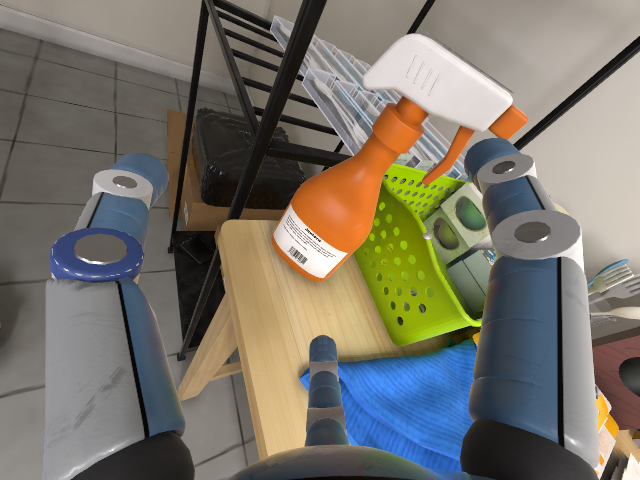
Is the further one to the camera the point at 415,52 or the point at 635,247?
the point at 635,247

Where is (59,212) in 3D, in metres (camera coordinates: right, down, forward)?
(-0.898, -0.095, 0.918)

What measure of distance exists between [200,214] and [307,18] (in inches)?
35.16

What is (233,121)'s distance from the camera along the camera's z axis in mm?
1009

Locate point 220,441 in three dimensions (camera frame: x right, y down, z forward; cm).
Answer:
(-28.5, 57.8, 76.3)

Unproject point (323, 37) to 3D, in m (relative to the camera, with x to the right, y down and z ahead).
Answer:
(0.015, -0.857, 1.127)

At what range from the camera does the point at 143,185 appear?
0.09 m

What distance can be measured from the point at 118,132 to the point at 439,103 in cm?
152.7

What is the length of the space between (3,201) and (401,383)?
1.28 metres

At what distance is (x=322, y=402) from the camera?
130mm

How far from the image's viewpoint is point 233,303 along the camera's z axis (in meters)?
0.25

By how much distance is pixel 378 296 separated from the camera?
1.030 ft

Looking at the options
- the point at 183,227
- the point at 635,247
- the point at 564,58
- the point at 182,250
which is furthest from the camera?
the point at 183,227

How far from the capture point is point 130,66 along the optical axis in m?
1.55

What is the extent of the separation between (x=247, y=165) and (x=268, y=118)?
6.2 centimetres

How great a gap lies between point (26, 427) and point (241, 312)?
808 millimetres

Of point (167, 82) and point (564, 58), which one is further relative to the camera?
point (167, 82)

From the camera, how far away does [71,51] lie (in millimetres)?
1398

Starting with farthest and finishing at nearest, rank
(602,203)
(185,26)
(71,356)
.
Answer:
(185,26), (602,203), (71,356)

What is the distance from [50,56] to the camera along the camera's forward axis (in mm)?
1311

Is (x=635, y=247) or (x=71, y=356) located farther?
(x=635, y=247)

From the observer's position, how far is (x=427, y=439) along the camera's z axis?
23.2 centimetres

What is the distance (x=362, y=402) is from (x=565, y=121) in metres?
0.62
